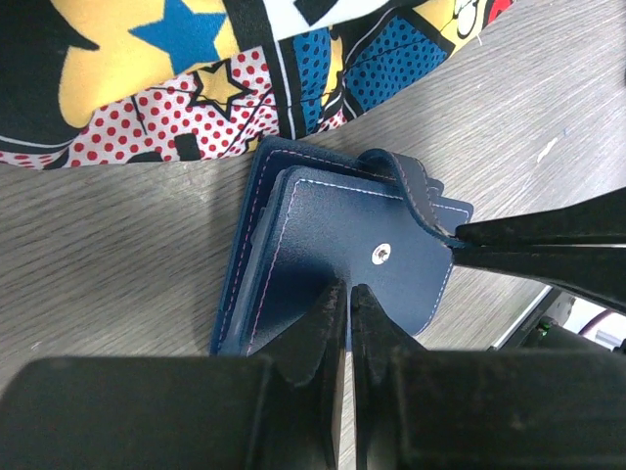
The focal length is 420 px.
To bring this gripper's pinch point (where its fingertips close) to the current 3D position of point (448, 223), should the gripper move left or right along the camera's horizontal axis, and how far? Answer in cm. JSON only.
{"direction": "right", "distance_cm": 4.7}

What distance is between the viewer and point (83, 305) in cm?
11.4

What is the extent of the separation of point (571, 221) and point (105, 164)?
0.116 meters

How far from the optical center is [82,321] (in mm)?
115

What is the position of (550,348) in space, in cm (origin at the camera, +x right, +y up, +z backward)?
(20.7, -9.9, -34.8)

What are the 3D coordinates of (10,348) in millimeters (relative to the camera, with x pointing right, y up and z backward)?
(-71, -27, -106)

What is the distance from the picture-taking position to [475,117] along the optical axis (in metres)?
0.205

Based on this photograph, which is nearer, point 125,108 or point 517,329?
point 125,108

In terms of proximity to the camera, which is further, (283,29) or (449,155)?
(449,155)

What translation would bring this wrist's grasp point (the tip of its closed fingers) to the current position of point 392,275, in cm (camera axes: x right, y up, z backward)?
(1.9, 0.3, -1.3)

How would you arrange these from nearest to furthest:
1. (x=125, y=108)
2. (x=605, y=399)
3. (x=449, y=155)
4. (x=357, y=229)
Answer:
(x=605, y=399) < (x=125, y=108) < (x=357, y=229) < (x=449, y=155)

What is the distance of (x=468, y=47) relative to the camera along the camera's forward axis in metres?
0.182

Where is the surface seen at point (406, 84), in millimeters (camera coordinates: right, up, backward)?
(37, 58, -162)

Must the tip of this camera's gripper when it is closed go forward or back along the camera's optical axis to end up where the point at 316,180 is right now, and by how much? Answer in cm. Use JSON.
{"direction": "back", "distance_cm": 2.5}

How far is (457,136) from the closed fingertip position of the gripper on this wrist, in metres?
0.103

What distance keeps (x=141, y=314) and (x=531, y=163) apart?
251 millimetres

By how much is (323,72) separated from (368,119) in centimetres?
4.5

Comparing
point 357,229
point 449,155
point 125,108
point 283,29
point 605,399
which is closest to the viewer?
point 605,399

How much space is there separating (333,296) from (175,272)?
0.047 meters

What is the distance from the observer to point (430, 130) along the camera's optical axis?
0.185 metres

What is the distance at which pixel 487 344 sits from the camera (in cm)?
32.7

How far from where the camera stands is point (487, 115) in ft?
0.694

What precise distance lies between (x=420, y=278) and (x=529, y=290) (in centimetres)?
23.2

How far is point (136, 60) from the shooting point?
0.069 meters

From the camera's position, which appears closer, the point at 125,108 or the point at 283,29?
the point at 283,29

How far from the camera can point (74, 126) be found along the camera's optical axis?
77 millimetres

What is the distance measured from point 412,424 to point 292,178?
0.094m
